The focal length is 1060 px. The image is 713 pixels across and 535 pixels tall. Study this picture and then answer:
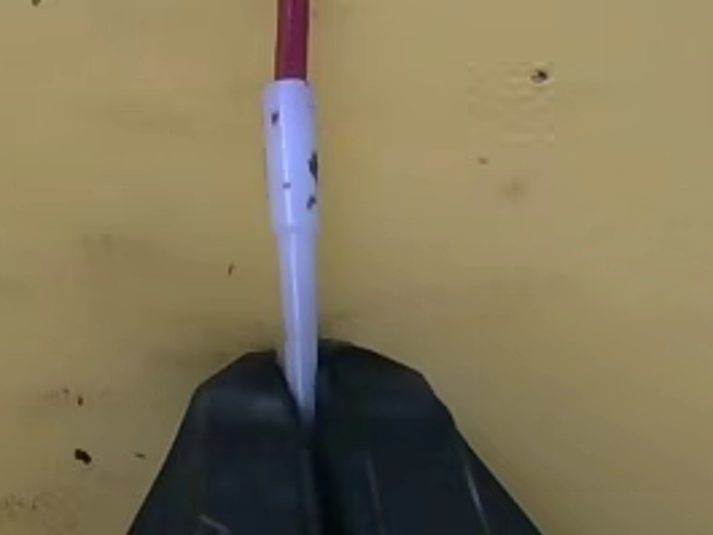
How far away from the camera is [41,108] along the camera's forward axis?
0.101 meters

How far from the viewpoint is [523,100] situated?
0.112 metres

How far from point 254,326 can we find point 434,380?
0.018 meters

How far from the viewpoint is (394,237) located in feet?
0.340

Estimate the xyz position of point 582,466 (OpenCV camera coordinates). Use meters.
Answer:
(0.020, 0.018, 0.100)

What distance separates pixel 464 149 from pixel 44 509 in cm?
5.4

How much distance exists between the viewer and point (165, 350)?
96 mm

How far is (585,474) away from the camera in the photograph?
10.0 centimetres

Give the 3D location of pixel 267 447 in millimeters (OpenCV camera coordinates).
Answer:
(-7, 13, 78)

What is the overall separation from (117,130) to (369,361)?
34 mm

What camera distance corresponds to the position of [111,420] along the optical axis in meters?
0.093

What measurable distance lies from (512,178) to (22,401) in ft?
0.174

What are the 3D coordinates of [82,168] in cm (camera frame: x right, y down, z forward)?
(-2.7, -1.0, 10.0)

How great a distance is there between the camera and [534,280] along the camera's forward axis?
105 millimetres

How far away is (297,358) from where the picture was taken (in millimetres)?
93

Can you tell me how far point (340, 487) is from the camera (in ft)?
0.251
